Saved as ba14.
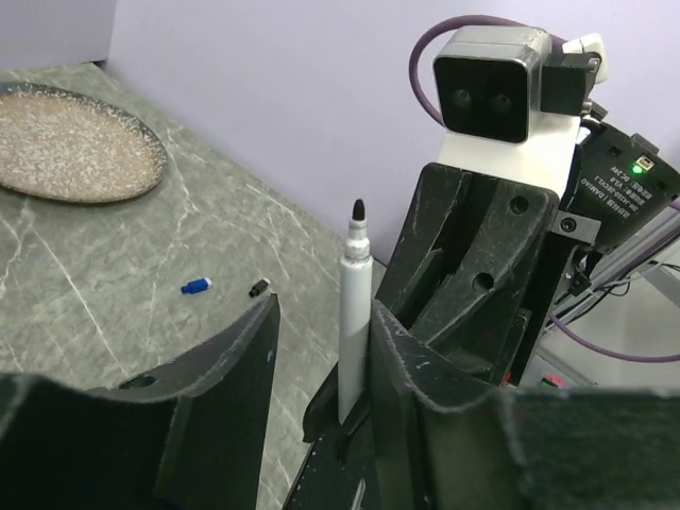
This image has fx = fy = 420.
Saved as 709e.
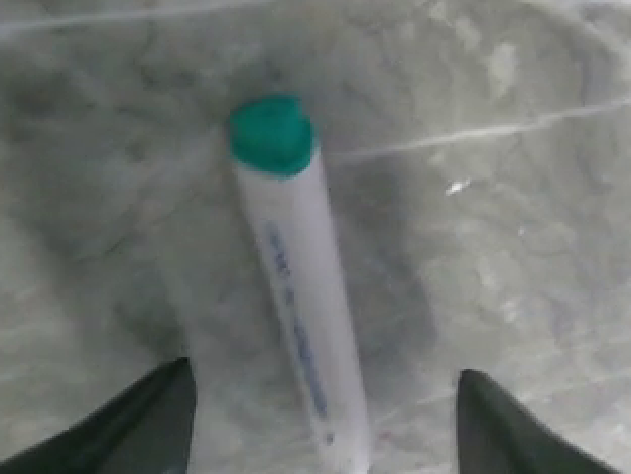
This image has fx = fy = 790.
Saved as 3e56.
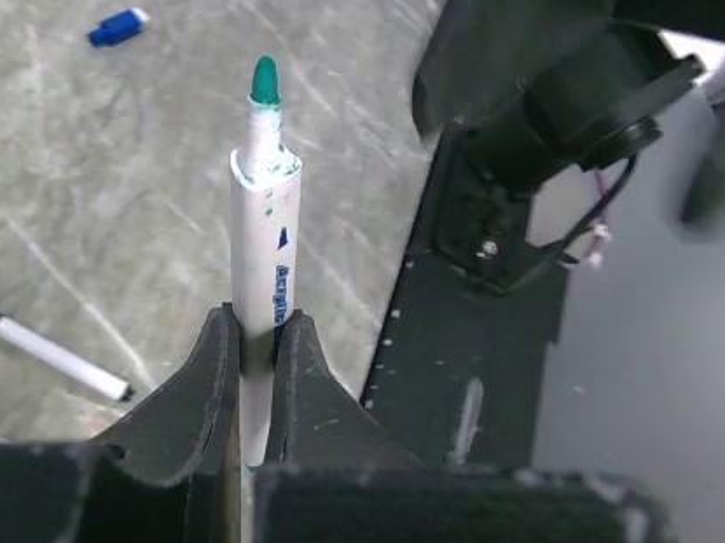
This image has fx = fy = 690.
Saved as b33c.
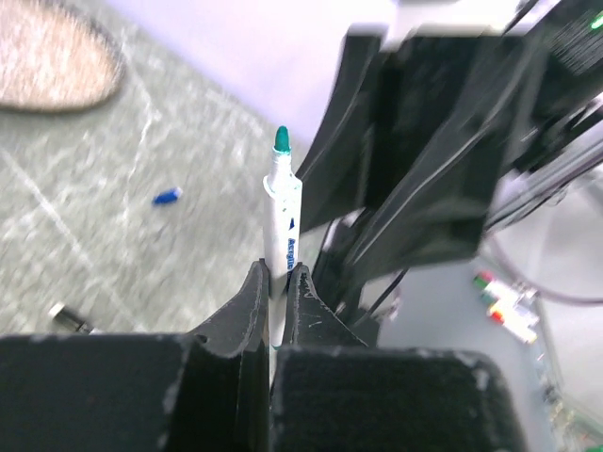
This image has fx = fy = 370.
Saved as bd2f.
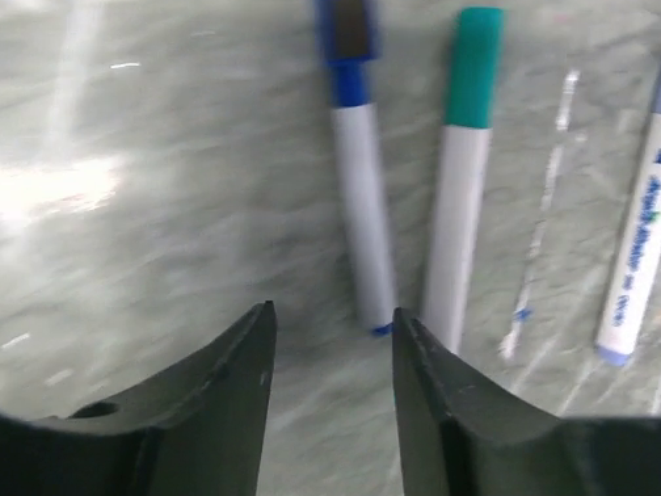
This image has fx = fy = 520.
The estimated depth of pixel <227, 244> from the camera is 5.8 inches.
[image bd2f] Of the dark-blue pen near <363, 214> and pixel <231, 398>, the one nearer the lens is pixel <231, 398>.
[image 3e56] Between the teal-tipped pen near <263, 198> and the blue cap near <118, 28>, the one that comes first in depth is the teal-tipped pen.
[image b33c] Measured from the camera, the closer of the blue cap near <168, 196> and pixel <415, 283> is the blue cap near <168, 196>.
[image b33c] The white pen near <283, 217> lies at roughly 4.6 inches from the camera.
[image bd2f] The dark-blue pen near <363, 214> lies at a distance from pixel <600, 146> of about 3.2 inches.
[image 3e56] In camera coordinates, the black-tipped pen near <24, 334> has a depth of 12.0 inches.
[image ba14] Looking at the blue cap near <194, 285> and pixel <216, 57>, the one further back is pixel <216, 57>.
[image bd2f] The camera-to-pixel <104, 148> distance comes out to 5.1 inches.
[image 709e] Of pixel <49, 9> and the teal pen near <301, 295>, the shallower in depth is pixel <49, 9>.
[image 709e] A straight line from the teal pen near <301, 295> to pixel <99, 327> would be 1.4 inches long.
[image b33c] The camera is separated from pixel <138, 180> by 18.7 inches.
